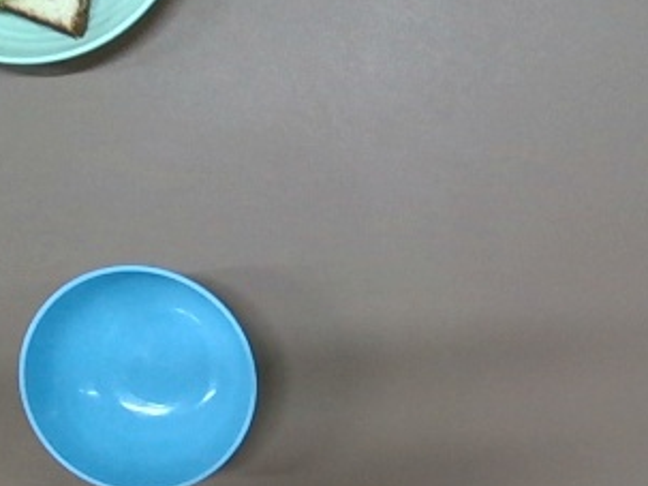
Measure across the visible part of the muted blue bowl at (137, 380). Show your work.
Actual size ≈ 13.4 cm
Opposite edges: (20, 381), (257, 381)
Size in pixels = 257 − 20 = 237 px
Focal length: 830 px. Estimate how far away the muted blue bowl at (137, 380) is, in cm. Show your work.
Distance from the camera = focal length × actual size ÷ size in pixels = 830 × 13.4 ÷ 237 = 46.9 cm
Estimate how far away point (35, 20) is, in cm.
46.4
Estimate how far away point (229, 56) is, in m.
0.481
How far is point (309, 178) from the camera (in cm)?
49.6
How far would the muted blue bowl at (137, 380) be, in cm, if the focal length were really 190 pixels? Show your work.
Distance from the camera = focal length × actual size ÷ size in pixels = 190 × 13.4 ÷ 237 = 10.7 cm
